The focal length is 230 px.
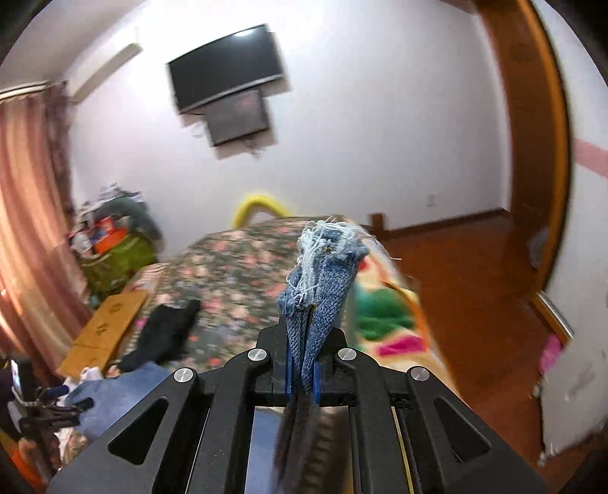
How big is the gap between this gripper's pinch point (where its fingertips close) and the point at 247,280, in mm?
659

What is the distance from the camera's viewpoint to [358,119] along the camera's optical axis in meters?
1.33

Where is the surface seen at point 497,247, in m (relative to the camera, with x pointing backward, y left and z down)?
(-1.280, -1.471, -0.037)

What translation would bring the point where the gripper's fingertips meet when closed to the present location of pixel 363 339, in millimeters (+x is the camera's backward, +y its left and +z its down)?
(-265, -114, 122)

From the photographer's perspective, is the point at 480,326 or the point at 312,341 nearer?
the point at 312,341

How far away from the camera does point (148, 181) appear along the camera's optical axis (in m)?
1.50

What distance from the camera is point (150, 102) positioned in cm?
118.8

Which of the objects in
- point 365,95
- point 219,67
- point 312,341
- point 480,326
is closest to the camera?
point 312,341

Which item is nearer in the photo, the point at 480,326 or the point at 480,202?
the point at 480,326

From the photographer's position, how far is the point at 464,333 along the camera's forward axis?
870mm

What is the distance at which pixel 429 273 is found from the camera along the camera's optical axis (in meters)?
1.30

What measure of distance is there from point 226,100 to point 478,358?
1945 millimetres

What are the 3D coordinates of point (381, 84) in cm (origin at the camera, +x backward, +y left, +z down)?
(-119.1, -54.3, -111.6)

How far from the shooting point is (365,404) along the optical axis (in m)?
0.05

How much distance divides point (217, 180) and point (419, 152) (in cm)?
146.6

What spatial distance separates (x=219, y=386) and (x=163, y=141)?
1825 mm

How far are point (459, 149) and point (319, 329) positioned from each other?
1976 mm

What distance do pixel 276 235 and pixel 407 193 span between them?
48.39 inches

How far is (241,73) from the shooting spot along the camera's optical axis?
1.11 m

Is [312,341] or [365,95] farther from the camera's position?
[365,95]

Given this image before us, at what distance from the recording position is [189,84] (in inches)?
43.85

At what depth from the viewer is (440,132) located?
1.33 meters

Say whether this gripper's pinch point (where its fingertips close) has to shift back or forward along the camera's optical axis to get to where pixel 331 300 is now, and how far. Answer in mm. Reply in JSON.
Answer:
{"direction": "back", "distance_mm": 49}

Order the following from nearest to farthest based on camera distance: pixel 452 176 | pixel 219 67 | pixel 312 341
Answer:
1. pixel 312 341
2. pixel 219 67
3. pixel 452 176

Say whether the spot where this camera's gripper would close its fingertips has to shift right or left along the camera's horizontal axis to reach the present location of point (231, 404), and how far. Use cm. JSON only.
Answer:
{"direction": "left", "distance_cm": 2.0}

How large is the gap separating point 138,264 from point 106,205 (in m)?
0.55

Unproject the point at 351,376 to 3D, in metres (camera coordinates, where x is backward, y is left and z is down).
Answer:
(-0.069, -0.018, 0.042)
